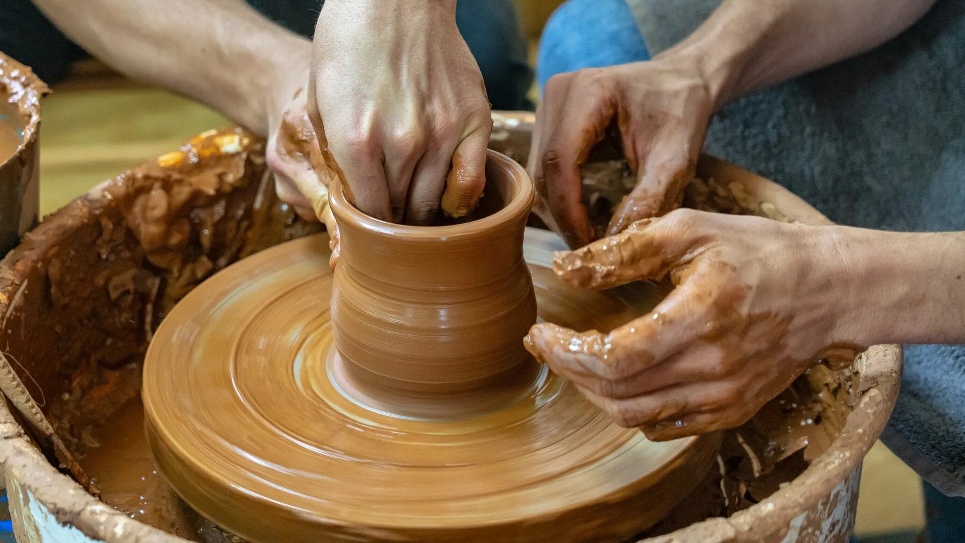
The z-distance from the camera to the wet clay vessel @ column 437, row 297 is 86.9cm.
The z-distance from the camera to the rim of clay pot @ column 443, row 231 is 84.8cm.
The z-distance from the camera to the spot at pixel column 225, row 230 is 115.2cm.
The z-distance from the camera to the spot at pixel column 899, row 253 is 82.1cm.
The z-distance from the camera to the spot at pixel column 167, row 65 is 114.1cm.
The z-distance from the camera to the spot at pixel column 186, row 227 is 111.9cm.
